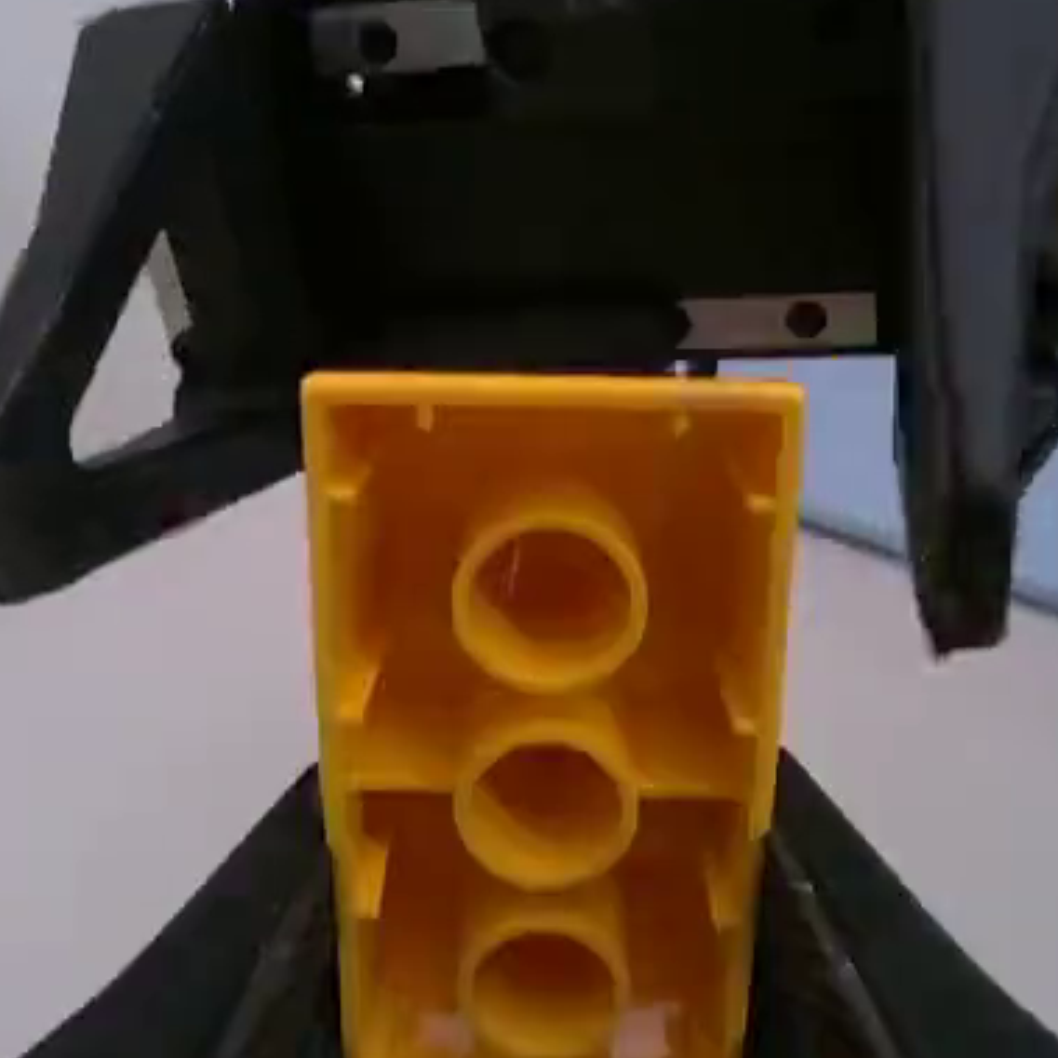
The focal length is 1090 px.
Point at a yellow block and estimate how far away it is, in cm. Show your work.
Location: (554, 556)
Edges: (322, 724), (780, 724)
Size in the image = 780 - 322 = 458 px
Real size ~ 3.1 cm
Depth = focal length * real size / size in the image = 1090 * 3.1 / 458 = 7.4 cm
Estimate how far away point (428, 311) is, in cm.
16.7
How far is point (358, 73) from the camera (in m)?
0.15
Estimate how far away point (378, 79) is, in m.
0.16
